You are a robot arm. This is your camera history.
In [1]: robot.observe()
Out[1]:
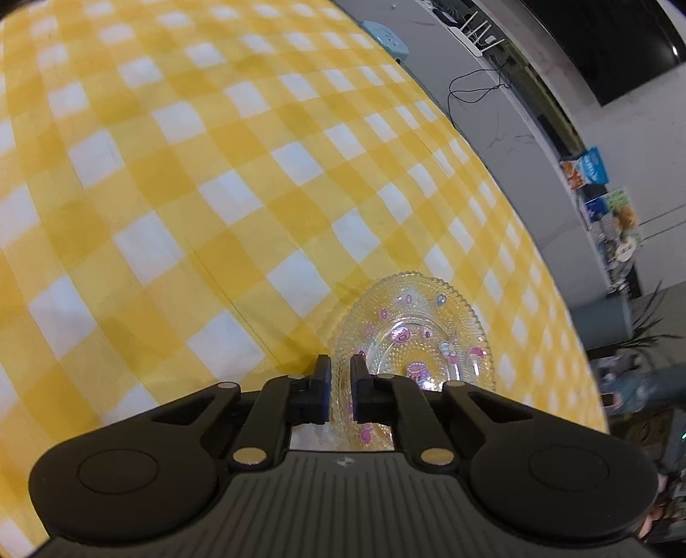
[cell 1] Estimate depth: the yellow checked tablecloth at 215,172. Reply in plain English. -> It's 16.4 centimeters away.
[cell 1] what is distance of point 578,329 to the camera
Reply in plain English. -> The camera is 133.6 centimeters from point 578,329.
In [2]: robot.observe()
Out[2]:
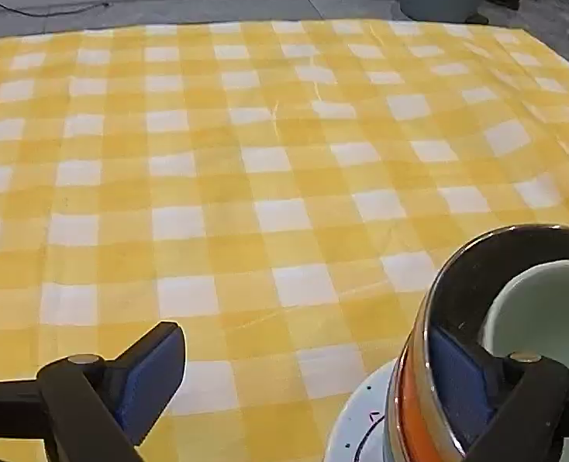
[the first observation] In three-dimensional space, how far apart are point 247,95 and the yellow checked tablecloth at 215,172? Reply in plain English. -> I get 7.7 centimeters.
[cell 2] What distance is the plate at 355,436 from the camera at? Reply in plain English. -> That's 22.6 centimeters.
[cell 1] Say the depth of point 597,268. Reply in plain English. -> 126.0 centimeters from the camera.
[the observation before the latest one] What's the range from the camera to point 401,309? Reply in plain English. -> I'd say 19.3 centimeters.
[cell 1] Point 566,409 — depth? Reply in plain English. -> About 34.2 centimeters.
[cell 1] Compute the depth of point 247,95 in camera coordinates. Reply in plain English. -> Approximately 19.2 centimeters.
